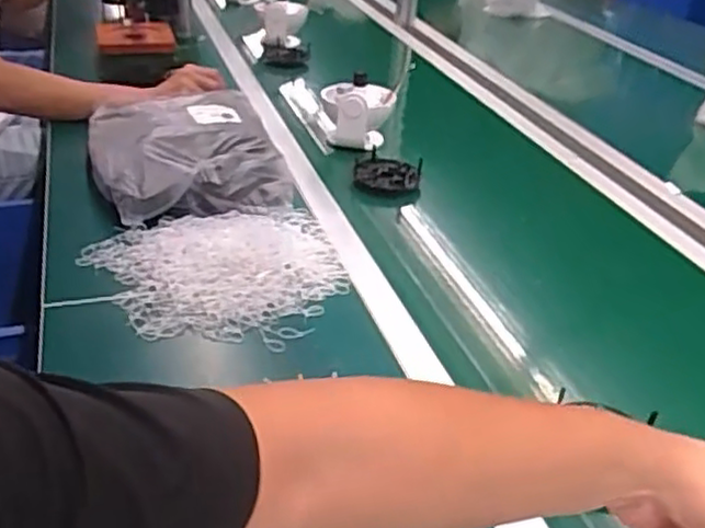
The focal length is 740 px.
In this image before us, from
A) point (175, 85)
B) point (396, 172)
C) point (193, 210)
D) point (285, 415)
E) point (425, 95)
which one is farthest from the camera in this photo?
point (425, 95)

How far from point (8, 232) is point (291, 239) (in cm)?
66.0

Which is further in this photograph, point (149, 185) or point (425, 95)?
point (425, 95)

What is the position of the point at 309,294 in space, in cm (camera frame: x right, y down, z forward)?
(-4.9, 3.4, 81.6)

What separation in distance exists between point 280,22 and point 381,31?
0.311 metres

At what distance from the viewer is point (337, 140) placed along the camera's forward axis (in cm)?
119.8

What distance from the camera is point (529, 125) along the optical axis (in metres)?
1.435

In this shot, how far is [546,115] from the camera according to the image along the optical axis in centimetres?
145.6

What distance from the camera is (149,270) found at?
82.3cm

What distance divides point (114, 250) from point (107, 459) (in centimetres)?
60.9

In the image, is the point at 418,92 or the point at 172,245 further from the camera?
the point at 418,92

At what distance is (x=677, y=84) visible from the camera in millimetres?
2327

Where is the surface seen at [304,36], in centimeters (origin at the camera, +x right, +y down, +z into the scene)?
(-11.3, -50.7, 167.7)

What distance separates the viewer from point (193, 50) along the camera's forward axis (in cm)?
143.6

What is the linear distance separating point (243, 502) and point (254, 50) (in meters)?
1.531

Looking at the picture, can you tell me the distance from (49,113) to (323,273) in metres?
0.572

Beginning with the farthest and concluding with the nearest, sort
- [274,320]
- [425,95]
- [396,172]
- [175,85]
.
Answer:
[425,95], [175,85], [396,172], [274,320]

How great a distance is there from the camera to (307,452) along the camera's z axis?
37.1 cm

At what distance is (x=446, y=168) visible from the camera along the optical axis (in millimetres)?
1451

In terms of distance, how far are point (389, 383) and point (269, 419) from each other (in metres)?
0.083

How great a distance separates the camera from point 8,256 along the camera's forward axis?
1287mm

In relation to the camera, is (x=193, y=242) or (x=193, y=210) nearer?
(x=193, y=242)

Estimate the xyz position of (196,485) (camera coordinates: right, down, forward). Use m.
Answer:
(-0.067, 0.095, 0.308)
